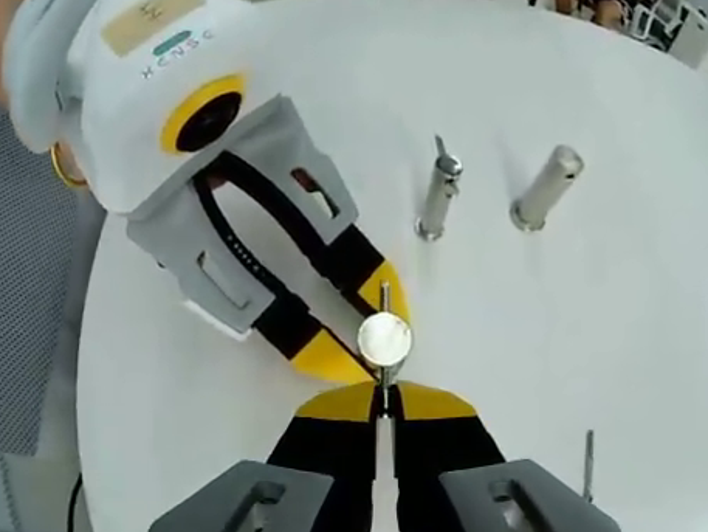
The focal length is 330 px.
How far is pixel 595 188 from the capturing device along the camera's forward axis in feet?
0.681

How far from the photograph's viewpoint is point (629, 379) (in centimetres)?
15.2

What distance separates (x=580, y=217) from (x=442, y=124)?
129mm

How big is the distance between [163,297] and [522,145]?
287mm

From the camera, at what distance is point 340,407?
0.094m

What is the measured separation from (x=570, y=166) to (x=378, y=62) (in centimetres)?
21.4

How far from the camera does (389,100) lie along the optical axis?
24.7 centimetres

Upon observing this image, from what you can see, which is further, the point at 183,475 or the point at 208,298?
the point at 183,475

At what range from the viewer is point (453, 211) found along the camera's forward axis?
204mm

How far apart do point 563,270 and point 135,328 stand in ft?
0.932

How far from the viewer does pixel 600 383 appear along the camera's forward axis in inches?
6.06

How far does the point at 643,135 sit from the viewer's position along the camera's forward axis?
233mm

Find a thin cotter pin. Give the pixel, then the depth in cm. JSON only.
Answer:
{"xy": [384, 394], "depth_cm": 10.6}

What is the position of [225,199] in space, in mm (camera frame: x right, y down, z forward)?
(-91, -45, 215)

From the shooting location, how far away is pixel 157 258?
107mm

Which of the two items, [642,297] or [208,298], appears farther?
[642,297]

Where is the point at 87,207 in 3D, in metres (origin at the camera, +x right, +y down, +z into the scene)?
(-0.248, -0.047, 0.227)

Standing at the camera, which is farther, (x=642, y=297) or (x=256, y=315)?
(x=642, y=297)
